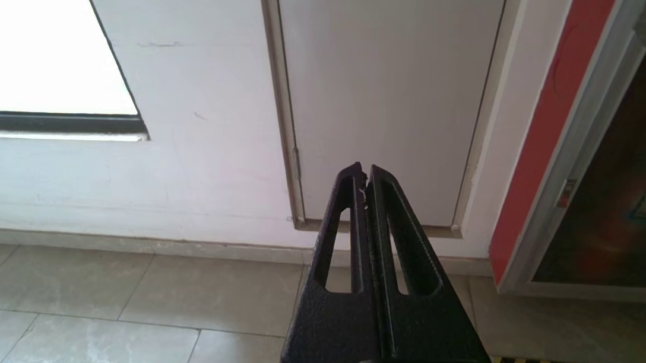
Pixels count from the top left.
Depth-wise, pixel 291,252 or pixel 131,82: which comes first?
Pixel 131,82 is nearer the lens.

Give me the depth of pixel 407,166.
Around 115.1 cm.

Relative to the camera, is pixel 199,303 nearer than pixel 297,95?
no

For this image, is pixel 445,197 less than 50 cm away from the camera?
no

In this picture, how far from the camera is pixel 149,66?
About 101.6 cm.

